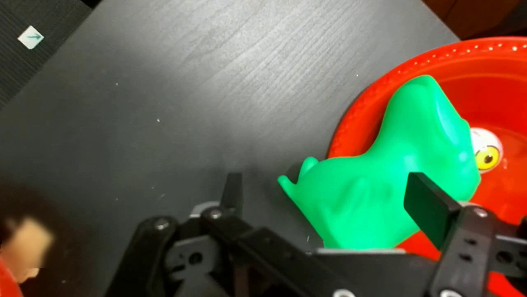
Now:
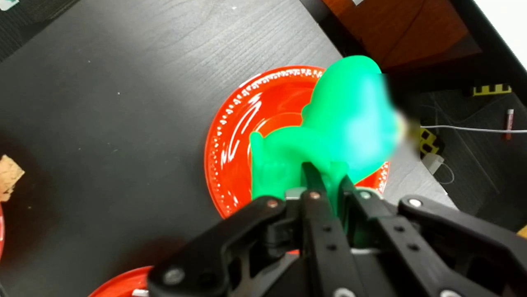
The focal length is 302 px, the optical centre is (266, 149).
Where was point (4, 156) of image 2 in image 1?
[27, 220]
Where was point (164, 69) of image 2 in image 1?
[213, 80]
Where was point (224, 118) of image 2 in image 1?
moved
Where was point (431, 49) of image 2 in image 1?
[485, 20]
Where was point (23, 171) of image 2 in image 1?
[51, 236]
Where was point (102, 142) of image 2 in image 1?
[145, 186]
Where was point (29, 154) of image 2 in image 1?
[57, 213]
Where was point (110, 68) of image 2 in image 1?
[145, 89]
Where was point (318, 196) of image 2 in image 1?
on the gripper
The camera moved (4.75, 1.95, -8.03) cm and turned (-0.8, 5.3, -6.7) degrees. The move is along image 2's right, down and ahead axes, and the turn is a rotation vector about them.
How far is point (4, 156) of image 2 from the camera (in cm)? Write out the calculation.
Same point in image 1: (27, 220)
Lens distortion: small
With the camera's turn undone = (27, 220) rotated by (0.8, -5.3, 6.7) degrees = (-29, 189)
Disparity in x = -29 - 4 = -33 px
Pixels from centre = -29 - 266 = -295 px
Depth = (focal length * move right - pixels from centre * move ahead) / disparity = (302 * 4.75 - (-295) * (-8.03)) / (-33) = (1434.5 - 2368.85) / (-33) = -934.35 / (-33) = 28.3 cm
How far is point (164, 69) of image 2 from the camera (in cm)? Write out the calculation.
Same point in image 1: (213, 80)
Lens distortion: small
With the camera's turn undone = (213, 80) rotated by (0.8, -5.3, 6.7) degrees = (192, 67)
Disparity in x = 192 - 164 = 28 px
Pixels from centre = 192 - 266 = -74 px
Depth = (focal length * move right - pixels from centre * move ahead) / disparity = (302 * 4.75 - (-74) * (-8.03)) / 28 = (1434.5 - 594.22) / 28 = 840.28 / 28 = 30.0 cm
